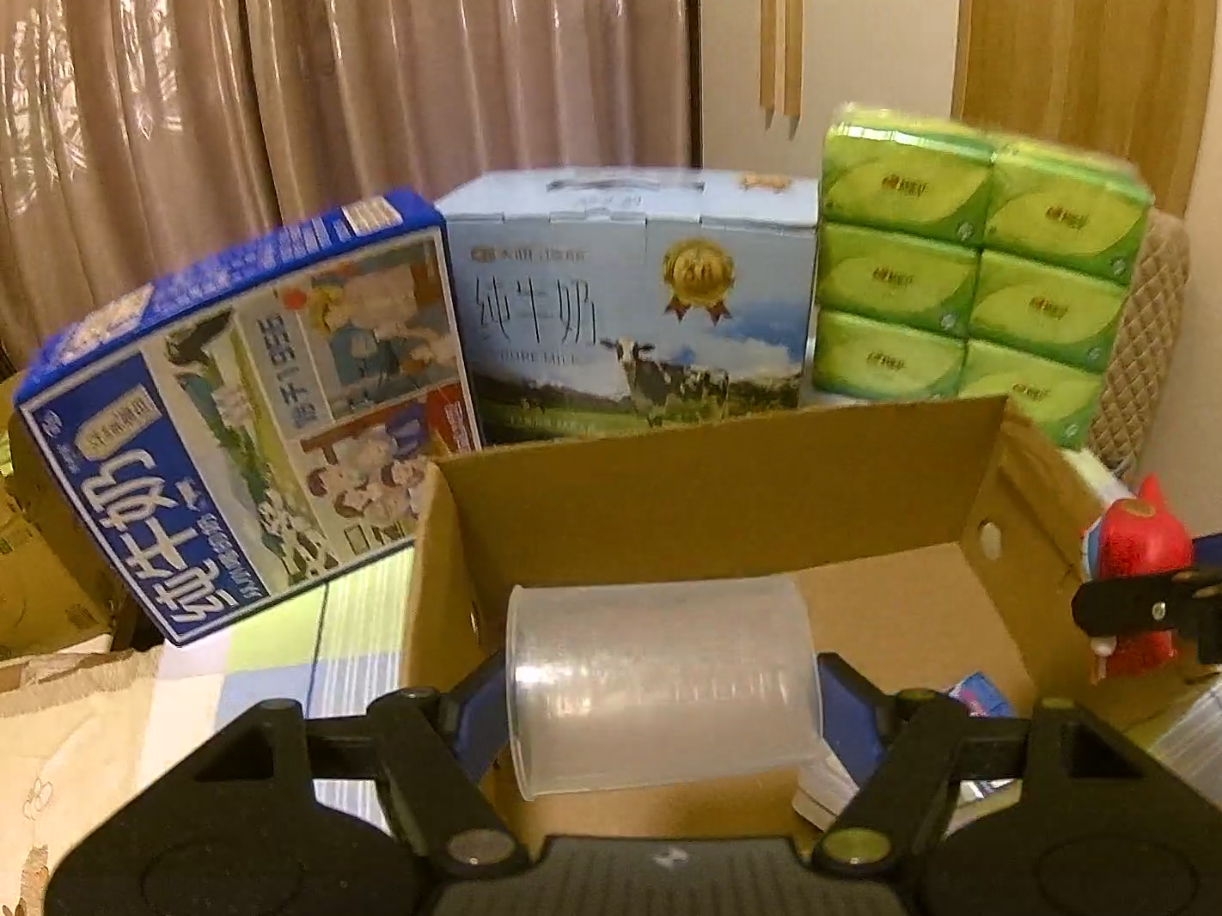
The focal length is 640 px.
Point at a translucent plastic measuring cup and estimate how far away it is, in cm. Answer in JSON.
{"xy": [660, 690], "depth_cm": 13.3}
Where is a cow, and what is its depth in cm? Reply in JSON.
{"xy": [652, 377], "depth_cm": 44.2}
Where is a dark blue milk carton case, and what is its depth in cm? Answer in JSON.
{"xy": [250, 411], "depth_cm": 30.7}
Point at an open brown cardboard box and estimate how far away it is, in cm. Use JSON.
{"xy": [723, 488], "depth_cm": 35.0}
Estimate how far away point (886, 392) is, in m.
0.544
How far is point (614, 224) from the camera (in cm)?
36.8
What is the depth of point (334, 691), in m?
0.349
